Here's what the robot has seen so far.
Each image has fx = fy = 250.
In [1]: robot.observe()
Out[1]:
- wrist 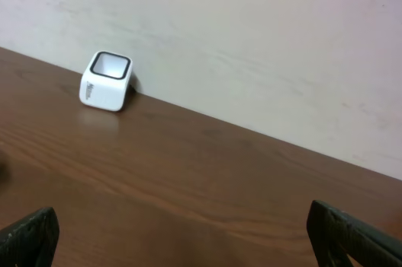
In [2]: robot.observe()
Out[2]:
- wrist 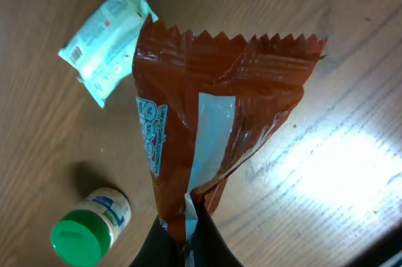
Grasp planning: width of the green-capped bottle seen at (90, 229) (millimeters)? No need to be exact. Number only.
61
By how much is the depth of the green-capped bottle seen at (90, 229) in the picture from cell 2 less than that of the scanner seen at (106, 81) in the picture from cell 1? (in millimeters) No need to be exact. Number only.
207
